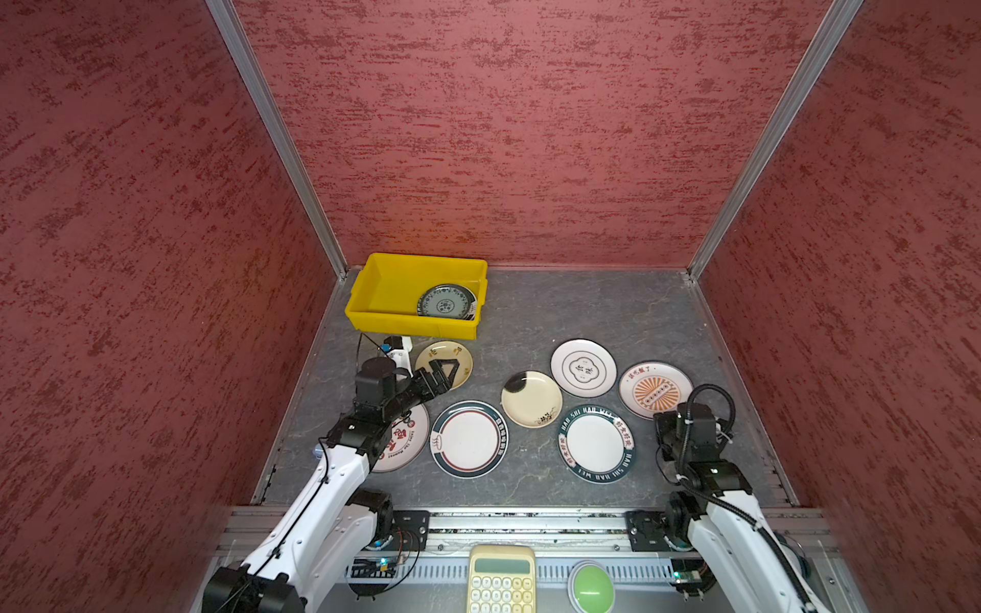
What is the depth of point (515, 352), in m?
1.048
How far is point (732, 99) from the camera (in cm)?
87.2
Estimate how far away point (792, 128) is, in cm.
88.2
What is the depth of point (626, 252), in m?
1.234
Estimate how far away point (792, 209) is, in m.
0.877
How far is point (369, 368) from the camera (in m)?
0.629
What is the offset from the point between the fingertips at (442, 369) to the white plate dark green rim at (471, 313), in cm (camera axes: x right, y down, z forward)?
3.9, -11.6, 28.5
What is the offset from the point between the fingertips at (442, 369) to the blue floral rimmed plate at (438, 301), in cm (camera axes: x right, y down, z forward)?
-6.4, -15.3, 31.8
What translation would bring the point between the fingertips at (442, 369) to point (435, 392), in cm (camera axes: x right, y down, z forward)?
0.3, 2.8, -10.3
